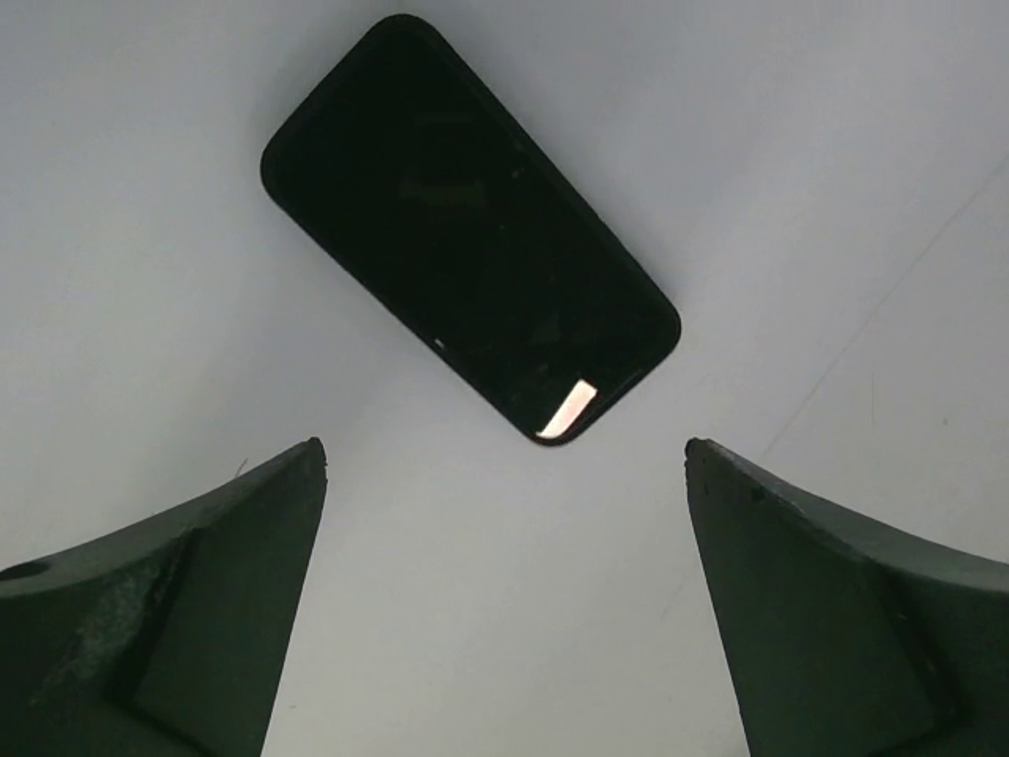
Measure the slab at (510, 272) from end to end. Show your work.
Physical size ≈ 15.1 cm
Opposite edges: (321, 83), (628, 389)
Size in the image = √((628 − 321)² + (389 − 83)²) = 433 px
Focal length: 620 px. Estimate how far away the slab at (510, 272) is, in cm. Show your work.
Distance = focal length × physical size / size in the image = 620 × 15.1 / 433 = 21.6 cm
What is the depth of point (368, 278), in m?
0.22
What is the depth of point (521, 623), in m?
0.28
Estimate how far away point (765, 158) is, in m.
0.22
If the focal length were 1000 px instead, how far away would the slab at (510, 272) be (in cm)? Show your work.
Distance = focal length × physical size / size in the image = 1000 × 15.1 / 433 = 34.9 cm
